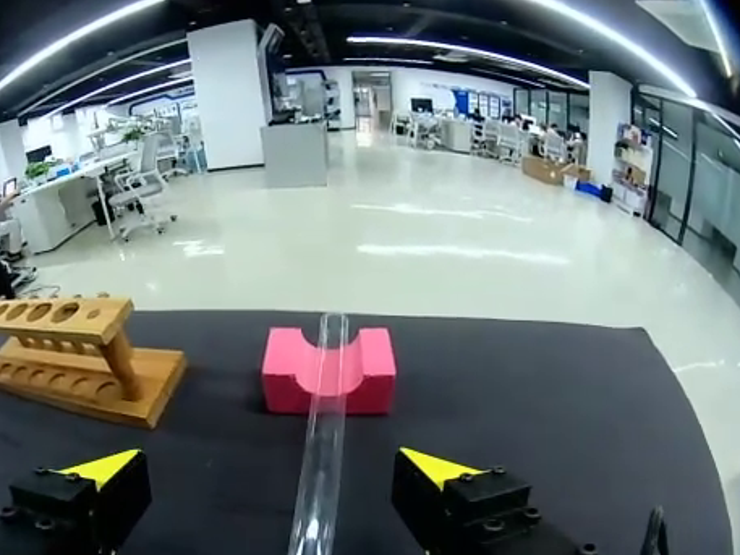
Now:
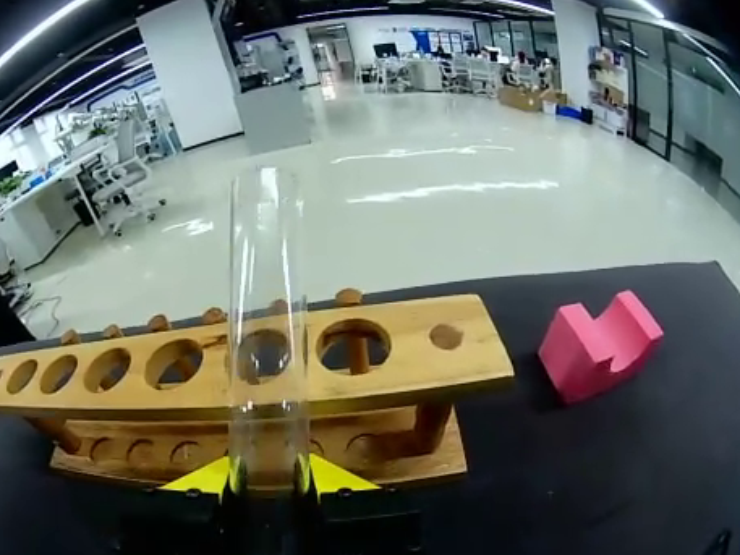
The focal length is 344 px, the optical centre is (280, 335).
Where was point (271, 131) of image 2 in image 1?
[289, 168]
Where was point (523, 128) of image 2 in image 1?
[540, 200]
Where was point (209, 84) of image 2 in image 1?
[244, 111]
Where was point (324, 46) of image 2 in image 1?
[368, 91]
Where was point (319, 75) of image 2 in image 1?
[357, 120]
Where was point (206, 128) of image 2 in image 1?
[233, 154]
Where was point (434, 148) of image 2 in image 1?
[443, 208]
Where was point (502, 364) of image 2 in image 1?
[101, 328]
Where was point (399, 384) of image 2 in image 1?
[63, 328]
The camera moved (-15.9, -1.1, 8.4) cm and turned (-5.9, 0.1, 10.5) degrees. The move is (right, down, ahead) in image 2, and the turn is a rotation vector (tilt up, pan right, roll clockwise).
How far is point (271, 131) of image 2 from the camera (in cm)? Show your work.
Same point in image 1: (289, 168)
Lens distortion: too large to triangulate
Depth: about 316.6 cm
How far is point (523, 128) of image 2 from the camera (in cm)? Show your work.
Same point in image 1: (540, 200)
Lens distortion: too large to triangulate
Depth: about 289.3 cm
